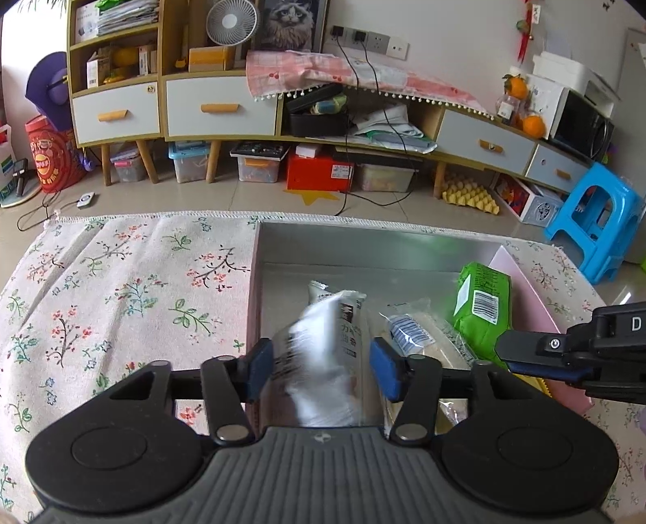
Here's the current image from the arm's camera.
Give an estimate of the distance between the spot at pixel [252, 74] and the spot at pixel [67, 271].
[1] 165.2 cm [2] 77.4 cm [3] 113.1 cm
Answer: [2]
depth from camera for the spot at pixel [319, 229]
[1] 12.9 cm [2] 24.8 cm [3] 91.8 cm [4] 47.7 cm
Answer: [2]
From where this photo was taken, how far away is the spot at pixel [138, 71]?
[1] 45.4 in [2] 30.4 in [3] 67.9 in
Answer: [2]
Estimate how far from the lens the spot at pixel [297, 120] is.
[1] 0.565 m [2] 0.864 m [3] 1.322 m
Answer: [2]
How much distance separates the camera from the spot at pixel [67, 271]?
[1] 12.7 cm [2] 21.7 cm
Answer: [2]
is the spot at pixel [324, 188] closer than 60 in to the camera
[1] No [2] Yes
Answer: [2]
